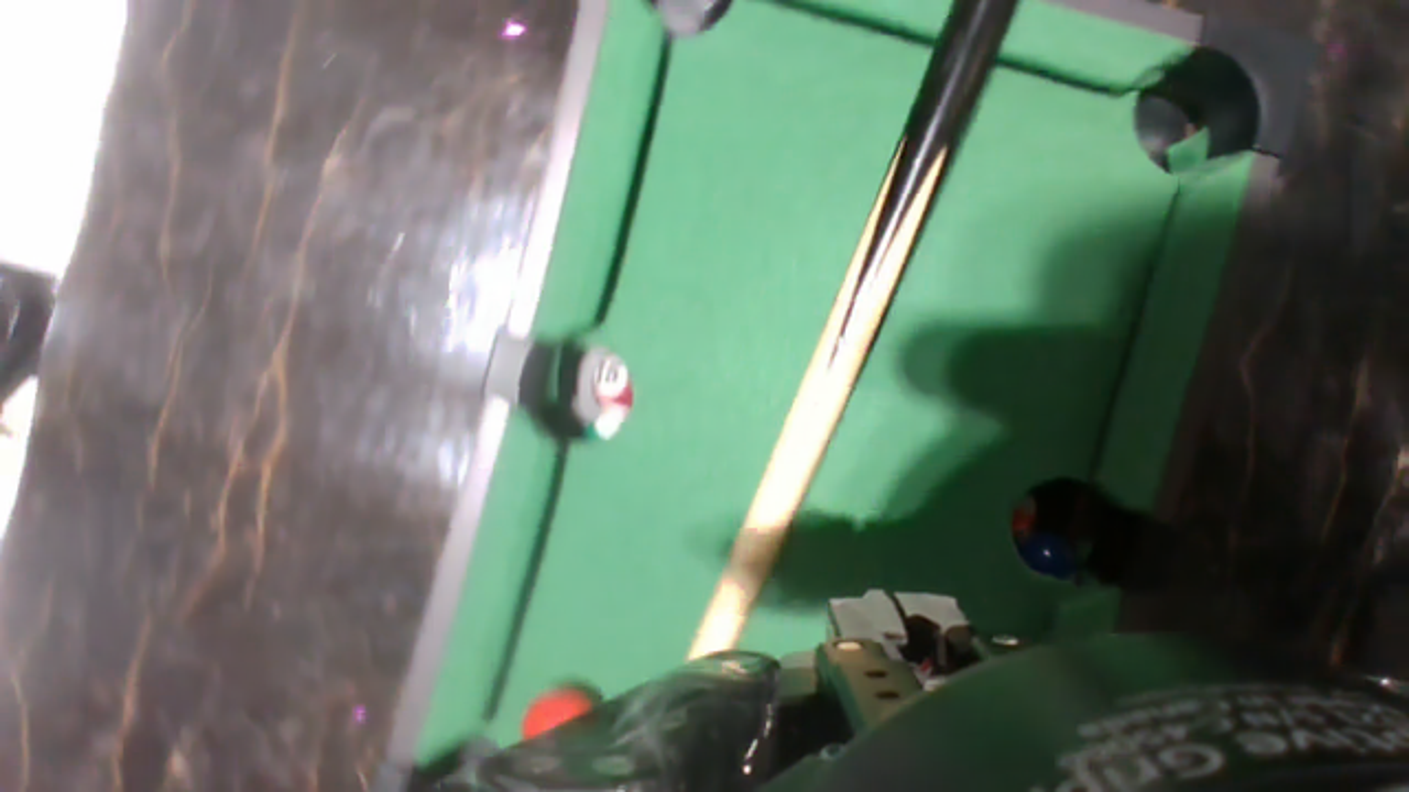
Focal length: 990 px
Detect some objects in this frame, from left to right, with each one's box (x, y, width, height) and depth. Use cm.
- green mini pool table: [392, 0, 894, 761]; 34.3 cm
- orange ball: [522, 686, 79, 53]; 34.3 cm
- wooden cue stick: [689, 0, 328, 658]; 30.4 cm
- dark blue ball: [1017, 532, 62, 49]; 34.9 cm

